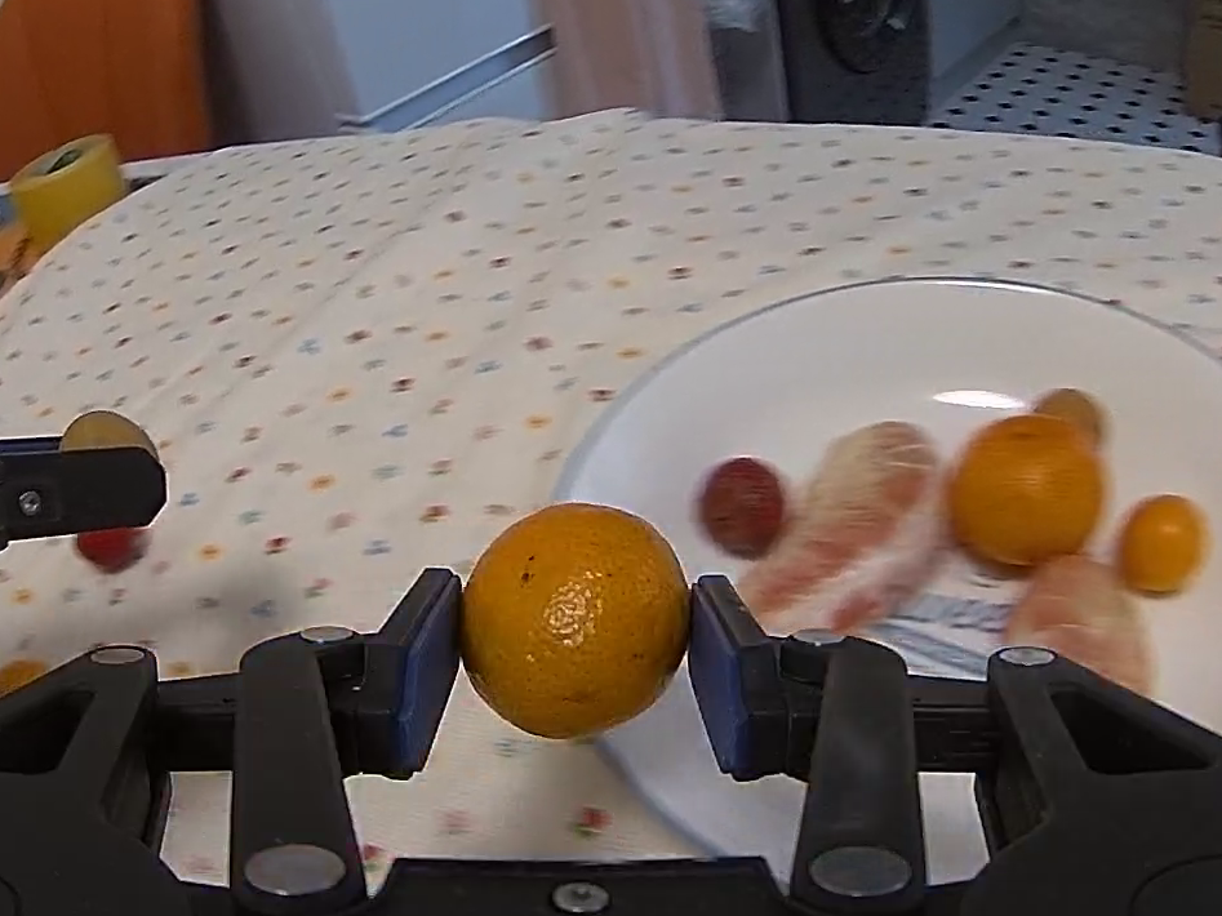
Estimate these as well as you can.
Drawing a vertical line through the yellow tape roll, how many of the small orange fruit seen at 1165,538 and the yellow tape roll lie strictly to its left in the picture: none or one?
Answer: none
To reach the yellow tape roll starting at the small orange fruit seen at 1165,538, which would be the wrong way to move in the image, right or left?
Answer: right
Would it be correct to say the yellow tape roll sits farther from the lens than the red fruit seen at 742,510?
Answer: yes
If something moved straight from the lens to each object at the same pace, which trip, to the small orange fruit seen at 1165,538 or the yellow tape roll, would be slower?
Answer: the yellow tape roll
